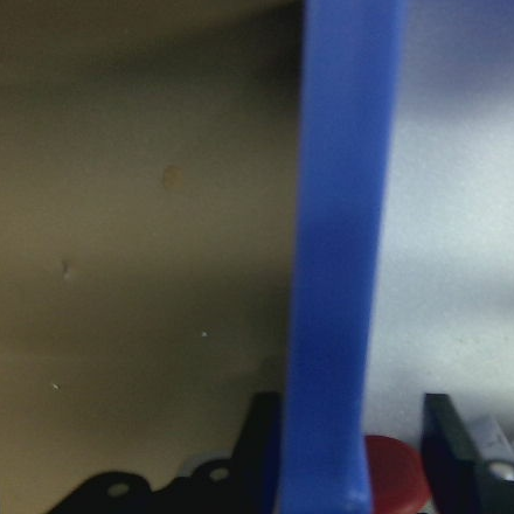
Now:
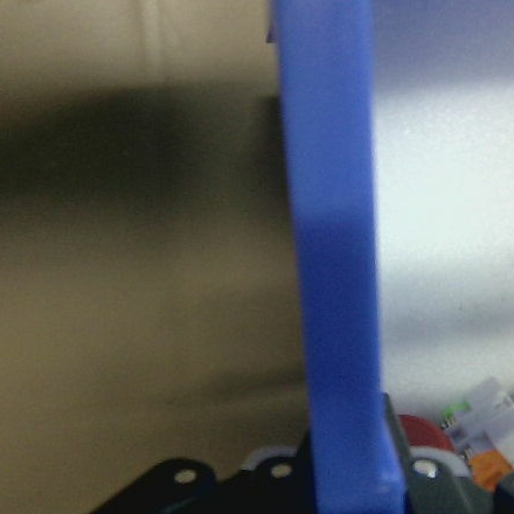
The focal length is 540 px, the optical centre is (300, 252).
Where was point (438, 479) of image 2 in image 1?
on the gripper
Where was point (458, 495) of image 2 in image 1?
on the gripper
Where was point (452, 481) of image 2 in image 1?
on the gripper
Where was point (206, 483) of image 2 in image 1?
on the gripper
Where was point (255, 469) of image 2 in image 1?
on the gripper
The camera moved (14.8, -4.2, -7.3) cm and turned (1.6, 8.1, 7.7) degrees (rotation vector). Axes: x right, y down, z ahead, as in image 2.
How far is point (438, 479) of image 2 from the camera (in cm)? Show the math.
Same point in image 1: it moves with the camera, so can't triangulate
Estimated depth ~ 10.9 cm
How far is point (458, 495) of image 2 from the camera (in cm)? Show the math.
Same point in image 1: it moves with the camera, so can't triangulate
Estimated depth ~ 10.3 cm
